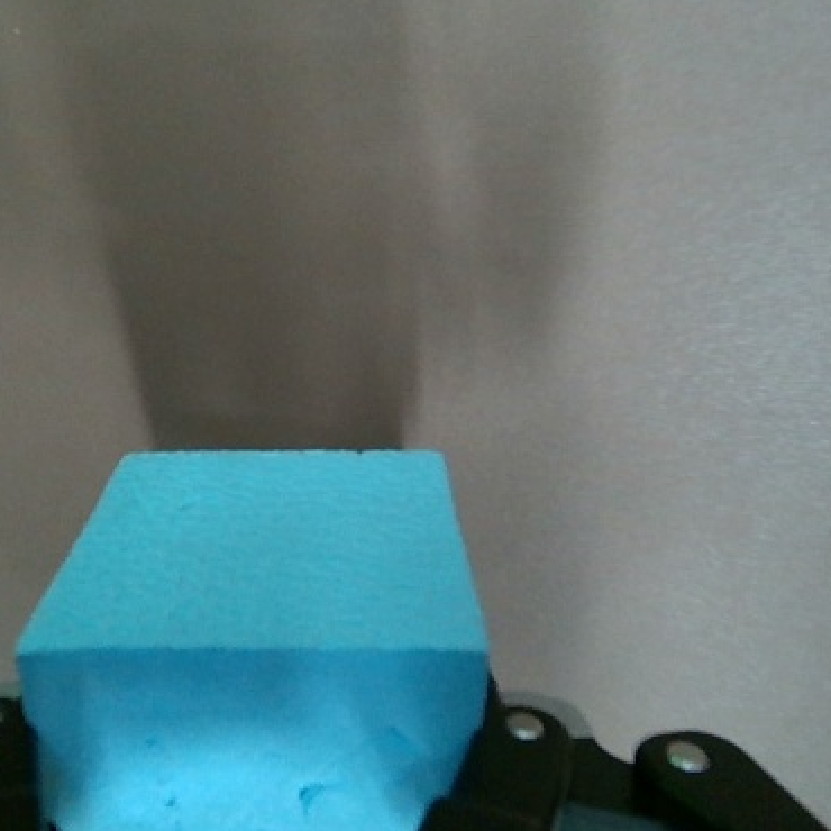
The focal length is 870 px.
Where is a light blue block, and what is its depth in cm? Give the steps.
Location: (252, 663)
Edge pixels: (19, 661), (486, 661)
Apparent size = 486 - 19 = 467 px
Actual size: about 5.7 cm
Distance from the camera = focal length * actual size / apparent size = 870 * 5.7 / 467 = 10.6 cm
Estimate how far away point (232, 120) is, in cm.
18.3
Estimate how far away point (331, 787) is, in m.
0.107
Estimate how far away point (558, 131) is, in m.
0.168
